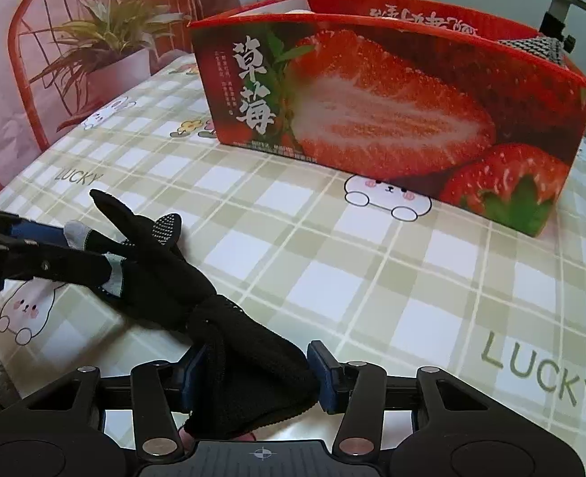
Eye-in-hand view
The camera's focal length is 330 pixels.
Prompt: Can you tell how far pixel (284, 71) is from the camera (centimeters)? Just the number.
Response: 23.1

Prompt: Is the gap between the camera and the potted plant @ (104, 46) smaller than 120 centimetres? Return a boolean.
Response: true

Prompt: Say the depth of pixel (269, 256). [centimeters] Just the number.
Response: 22.0

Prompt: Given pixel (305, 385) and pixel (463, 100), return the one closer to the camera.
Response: pixel (305, 385)

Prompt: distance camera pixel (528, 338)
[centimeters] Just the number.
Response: 15.8

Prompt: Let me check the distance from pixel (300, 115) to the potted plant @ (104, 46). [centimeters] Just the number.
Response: 51.1

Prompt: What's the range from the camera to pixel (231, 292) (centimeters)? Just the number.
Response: 20.3

